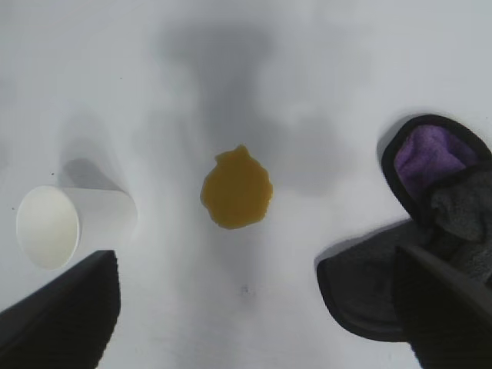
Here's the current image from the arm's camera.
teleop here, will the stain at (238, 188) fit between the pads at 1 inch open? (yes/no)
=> No
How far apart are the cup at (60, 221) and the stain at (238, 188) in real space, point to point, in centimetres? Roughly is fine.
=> Close to 17 centimetres.
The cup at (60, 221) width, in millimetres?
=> I'd say 55 millimetres.
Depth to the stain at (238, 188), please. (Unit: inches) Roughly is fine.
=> Roughly 13 inches from the viewpoint.
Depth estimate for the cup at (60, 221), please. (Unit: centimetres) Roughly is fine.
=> 36 centimetres or so.
